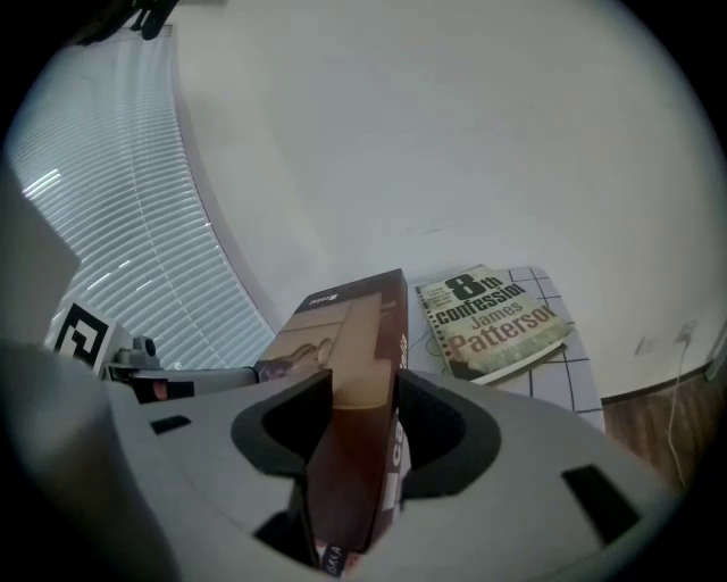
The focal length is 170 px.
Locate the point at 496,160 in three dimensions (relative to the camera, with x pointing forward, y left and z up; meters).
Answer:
(0.239, -0.259, 0.250)

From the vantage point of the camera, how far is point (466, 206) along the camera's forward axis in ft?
1.045

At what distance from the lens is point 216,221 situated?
0.331m

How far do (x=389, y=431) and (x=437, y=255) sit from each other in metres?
0.403

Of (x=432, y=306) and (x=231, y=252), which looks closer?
(x=432, y=306)

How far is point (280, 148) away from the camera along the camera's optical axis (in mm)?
448

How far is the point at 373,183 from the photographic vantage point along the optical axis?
392 mm

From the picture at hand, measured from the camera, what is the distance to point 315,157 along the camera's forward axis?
41.9cm

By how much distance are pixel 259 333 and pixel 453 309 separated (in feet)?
1.569

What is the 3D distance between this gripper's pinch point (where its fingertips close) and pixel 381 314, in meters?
0.057

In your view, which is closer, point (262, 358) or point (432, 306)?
point (262, 358)

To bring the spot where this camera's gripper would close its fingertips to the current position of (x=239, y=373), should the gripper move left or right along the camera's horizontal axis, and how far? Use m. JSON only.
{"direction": "left", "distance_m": 0.101}

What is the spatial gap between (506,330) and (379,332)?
0.585 ft

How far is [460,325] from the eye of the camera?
229 mm

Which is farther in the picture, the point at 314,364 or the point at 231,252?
the point at 231,252

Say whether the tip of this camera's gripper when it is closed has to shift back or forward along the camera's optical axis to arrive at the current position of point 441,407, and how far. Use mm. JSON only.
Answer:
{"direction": "back", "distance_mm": 43}

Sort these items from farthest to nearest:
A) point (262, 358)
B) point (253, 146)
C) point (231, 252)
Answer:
point (253, 146) > point (231, 252) > point (262, 358)

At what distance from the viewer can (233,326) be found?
37.7 cm

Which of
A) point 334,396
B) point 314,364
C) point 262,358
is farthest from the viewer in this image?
point 262,358

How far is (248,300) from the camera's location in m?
0.411

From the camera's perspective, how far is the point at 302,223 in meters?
0.535

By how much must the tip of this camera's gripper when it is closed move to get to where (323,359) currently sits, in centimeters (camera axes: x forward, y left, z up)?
(3.1, 2.8, -0.7)

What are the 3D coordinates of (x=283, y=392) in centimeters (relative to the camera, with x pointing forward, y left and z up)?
(7.3, 4.0, -5.2)

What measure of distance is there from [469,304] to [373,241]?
0.316m

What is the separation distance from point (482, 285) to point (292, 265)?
1.601 ft

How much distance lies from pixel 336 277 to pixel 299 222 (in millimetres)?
237

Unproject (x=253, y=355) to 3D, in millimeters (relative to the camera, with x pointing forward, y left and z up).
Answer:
(406, 302, -183)
